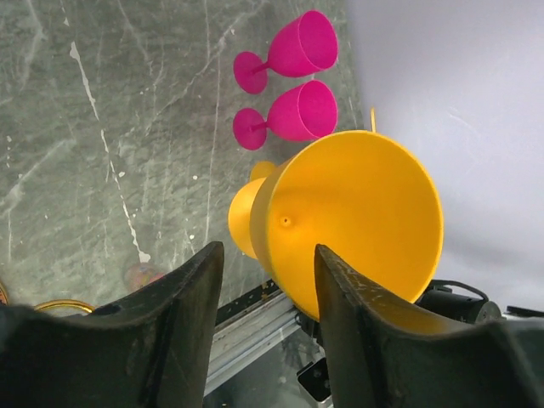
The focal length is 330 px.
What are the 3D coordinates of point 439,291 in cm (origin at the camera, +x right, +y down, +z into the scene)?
(17.7, 9.0, 34.6)

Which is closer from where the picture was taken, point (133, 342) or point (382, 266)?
point (133, 342)

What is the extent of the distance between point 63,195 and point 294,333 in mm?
487

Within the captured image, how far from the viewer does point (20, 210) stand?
38.8 centimetres

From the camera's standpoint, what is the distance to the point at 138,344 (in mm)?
63

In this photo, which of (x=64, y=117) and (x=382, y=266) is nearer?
(x=382, y=266)

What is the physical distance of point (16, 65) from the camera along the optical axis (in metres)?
0.39

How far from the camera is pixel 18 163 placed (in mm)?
387

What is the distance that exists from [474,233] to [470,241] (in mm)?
24

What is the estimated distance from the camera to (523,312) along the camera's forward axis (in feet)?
1.79

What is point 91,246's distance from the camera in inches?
17.22

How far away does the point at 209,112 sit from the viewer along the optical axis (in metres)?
0.55

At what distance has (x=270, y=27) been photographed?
0.63 meters

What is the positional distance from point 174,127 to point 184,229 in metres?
0.16

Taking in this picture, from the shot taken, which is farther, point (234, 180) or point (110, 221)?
point (234, 180)

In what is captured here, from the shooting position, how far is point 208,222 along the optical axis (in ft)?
1.80

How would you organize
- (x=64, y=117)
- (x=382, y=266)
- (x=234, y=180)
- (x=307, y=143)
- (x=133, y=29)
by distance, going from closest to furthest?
(x=382, y=266) → (x=64, y=117) → (x=133, y=29) → (x=234, y=180) → (x=307, y=143)

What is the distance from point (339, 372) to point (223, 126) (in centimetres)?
50.8

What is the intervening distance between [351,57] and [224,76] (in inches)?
14.85

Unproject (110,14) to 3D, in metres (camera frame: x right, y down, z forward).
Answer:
(-0.219, -0.261, 0.449)

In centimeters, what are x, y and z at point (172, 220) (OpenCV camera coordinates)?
(-15.1, 2.2, 50.8)

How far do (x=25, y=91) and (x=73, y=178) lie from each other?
112 mm

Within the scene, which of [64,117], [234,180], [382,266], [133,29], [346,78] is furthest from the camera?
[346,78]
